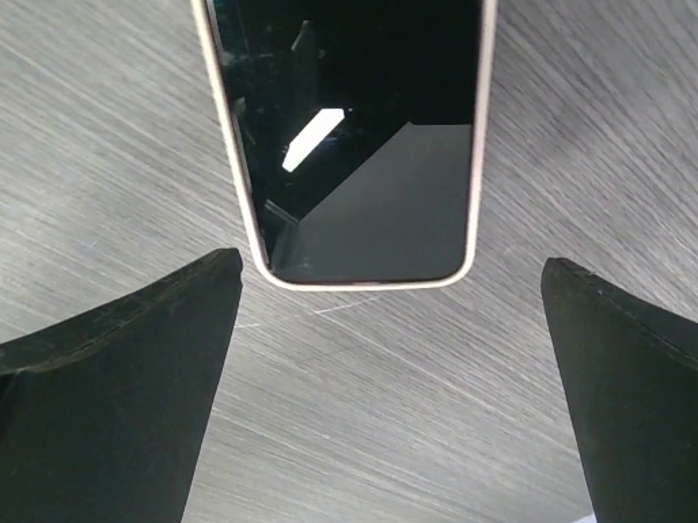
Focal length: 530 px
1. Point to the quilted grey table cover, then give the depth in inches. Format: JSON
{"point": null, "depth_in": null}
2. Identify whether the pale case located at [477, 147] is left or right of the gripper in the image. Format: JSON
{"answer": "right"}
